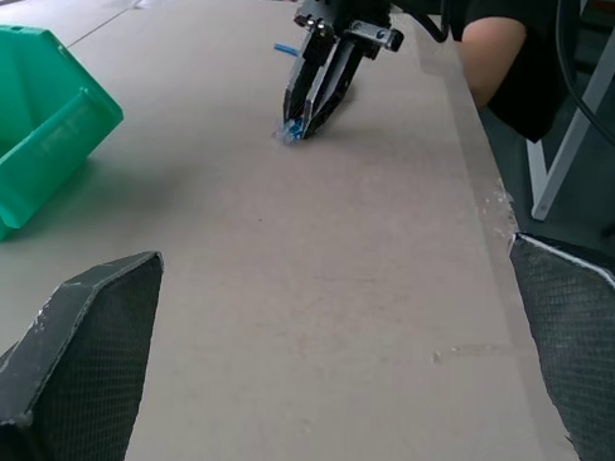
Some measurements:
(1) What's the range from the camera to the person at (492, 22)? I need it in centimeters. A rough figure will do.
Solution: Roughly 75 cm
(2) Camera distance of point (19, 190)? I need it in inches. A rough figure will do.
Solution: Roughly 9 in
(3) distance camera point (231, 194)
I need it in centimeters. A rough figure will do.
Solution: Roughly 30 cm
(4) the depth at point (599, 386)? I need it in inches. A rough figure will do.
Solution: Roughly 3 in
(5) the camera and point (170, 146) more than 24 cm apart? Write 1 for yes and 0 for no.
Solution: 1
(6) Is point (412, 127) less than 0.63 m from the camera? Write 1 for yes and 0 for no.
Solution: 1
